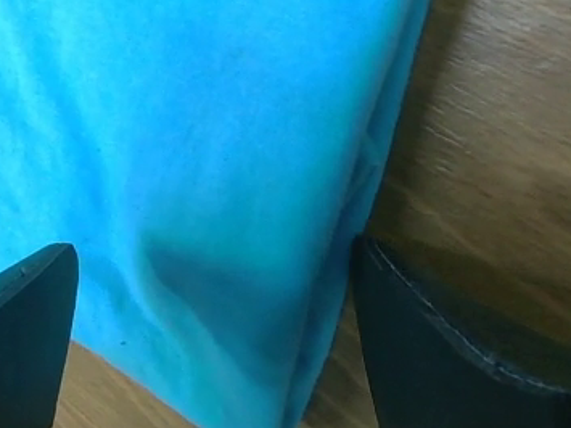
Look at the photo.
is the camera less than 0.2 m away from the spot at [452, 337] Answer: yes
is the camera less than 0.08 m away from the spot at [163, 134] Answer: no
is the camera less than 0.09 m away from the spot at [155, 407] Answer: no
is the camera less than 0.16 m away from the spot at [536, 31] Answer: yes
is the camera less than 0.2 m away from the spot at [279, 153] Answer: yes
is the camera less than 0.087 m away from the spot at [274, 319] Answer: no
